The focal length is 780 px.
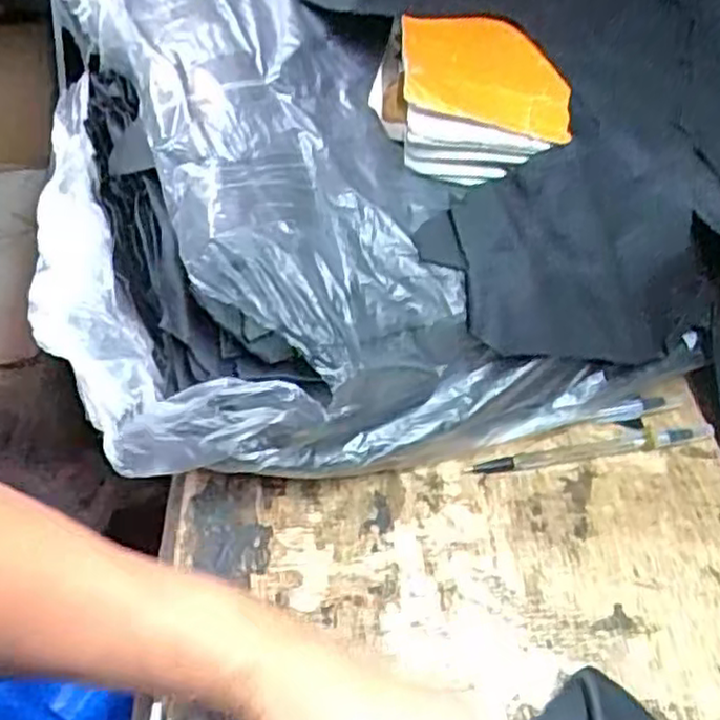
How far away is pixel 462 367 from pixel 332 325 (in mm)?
83

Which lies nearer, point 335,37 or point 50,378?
point 335,37

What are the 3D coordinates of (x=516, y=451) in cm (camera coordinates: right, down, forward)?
(9.0, 5.3, 44.7)

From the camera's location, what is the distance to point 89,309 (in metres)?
0.443

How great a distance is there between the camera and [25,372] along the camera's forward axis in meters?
1.072

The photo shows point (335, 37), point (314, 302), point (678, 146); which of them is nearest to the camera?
point (314, 302)

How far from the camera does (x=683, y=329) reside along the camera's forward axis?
1.483 feet

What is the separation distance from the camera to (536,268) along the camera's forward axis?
423mm

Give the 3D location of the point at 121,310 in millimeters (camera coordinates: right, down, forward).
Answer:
(-143, -30, 466)

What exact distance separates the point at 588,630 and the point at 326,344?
0.193 m

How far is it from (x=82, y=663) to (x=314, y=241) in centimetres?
22.0

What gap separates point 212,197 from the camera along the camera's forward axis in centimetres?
40.2

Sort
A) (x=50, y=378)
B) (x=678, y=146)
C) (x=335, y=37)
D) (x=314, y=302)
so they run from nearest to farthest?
(x=314, y=302), (x=678, y=146), (x=335, y=37), (x=50, y=378)

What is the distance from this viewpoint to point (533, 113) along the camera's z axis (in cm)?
41.8

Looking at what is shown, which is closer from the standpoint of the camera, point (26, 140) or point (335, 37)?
point (335, 37)

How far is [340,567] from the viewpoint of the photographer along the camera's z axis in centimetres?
39.6

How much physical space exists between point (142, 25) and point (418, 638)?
1.363ft

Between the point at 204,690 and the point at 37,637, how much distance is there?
0.062 metres

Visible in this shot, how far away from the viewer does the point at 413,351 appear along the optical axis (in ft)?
1.359

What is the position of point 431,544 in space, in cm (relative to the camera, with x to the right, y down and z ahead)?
(3.8, 9.7, 40.9)

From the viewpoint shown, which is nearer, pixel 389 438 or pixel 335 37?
pixel 389 438

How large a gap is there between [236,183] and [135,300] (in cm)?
10.9

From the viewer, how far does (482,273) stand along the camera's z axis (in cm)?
41.6
